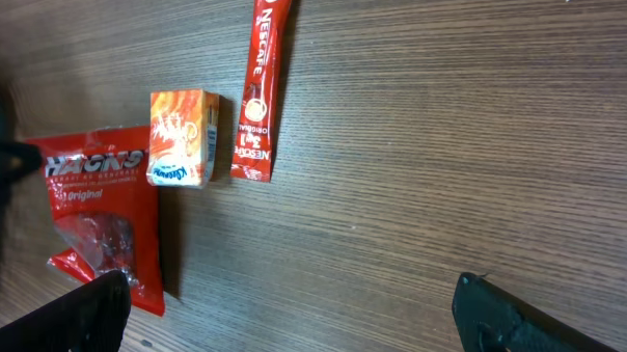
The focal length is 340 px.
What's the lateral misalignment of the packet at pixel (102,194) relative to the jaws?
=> That's 6.2 in left.
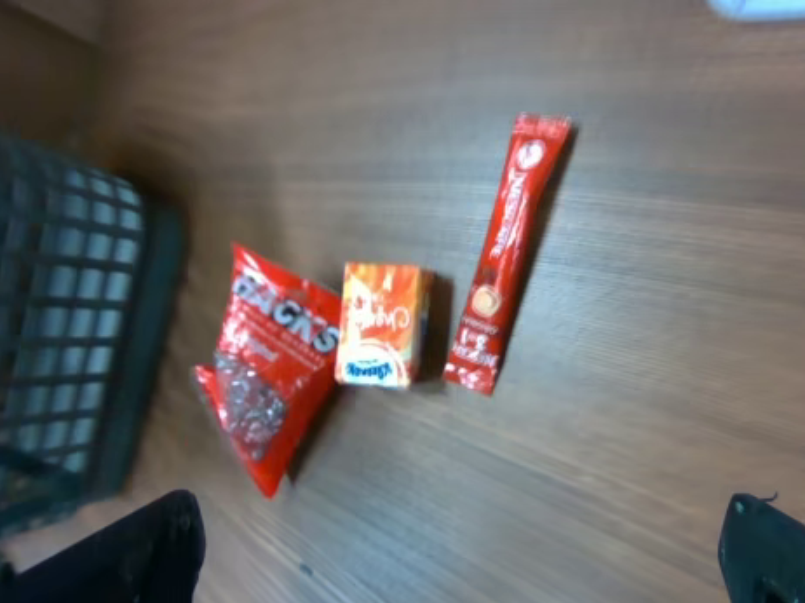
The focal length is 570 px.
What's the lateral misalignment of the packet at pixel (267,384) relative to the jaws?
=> That's 5.2 in left.
